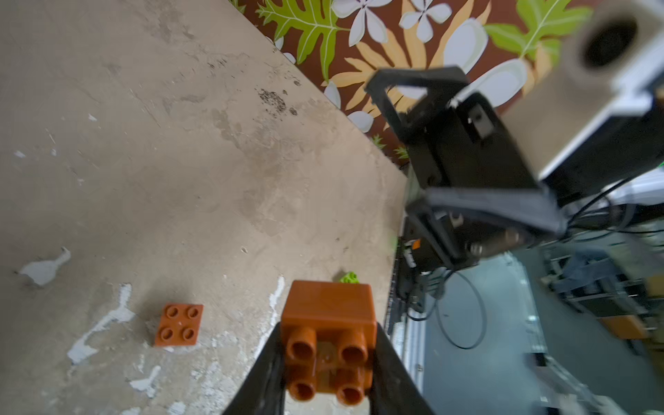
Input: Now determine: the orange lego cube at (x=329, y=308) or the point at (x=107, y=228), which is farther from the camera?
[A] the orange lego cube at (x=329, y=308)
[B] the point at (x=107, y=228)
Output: [B]
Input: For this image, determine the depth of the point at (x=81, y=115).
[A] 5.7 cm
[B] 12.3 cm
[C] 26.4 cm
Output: [C]
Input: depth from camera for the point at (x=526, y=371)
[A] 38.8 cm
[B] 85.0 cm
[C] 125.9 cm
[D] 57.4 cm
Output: [D]
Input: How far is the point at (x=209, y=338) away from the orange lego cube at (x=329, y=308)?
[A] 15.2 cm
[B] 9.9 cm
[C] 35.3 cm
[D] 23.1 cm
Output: [D]
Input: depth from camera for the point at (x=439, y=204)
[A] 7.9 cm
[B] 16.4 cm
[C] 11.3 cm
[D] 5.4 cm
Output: [C]
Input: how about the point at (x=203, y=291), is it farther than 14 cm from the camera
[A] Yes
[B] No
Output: [A]
